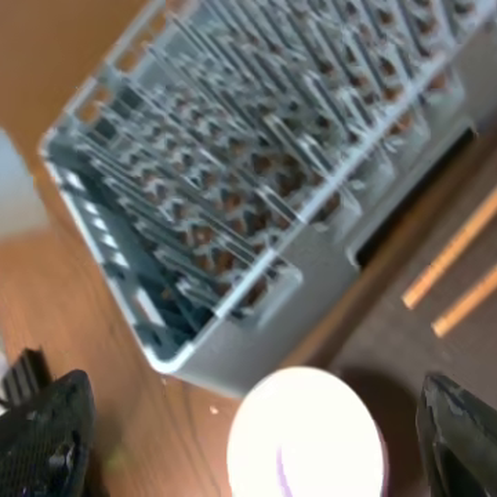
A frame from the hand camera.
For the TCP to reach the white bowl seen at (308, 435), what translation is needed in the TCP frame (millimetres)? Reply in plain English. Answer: The three-part move needed to put the fingertips on the white bowl is 45 millimetres to the right, 211 millimetres down and 187 millimetres forward.
